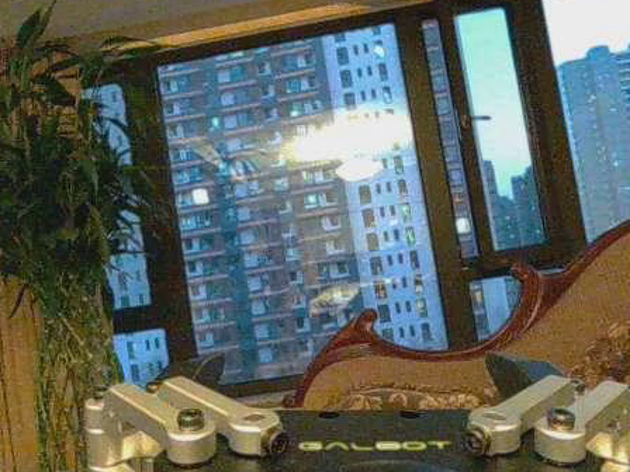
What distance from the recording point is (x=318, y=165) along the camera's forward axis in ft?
8.805

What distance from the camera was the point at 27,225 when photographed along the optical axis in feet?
5.669

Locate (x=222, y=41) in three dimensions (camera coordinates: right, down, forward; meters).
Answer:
(-0.449, -0.952, 2.708)

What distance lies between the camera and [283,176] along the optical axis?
8.827ft

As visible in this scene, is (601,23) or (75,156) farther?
(601,23)

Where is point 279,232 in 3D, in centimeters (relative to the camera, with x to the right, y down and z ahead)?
(-17.2, -1.8, 268.6)

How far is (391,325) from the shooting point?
2651 mm

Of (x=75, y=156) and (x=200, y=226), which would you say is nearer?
(x=75, y=156)

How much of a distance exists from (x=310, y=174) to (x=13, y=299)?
1.399 meters

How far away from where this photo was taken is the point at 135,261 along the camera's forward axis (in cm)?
269.3

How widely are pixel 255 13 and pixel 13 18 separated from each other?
0.993 m

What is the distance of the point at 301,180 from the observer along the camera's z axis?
2.686m

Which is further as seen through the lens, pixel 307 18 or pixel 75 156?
pixel 307 18

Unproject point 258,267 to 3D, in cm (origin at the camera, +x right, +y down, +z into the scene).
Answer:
(-27.4, 15.2, 268.8)

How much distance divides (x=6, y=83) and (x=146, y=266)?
1.141m

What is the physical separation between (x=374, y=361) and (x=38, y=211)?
1180 millimetres

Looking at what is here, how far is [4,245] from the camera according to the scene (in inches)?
68.49

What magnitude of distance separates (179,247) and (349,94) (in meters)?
1.110

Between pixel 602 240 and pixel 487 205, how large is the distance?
68.7 cm

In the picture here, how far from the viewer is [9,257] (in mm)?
1776

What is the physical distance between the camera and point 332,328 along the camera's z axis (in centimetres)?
265.8
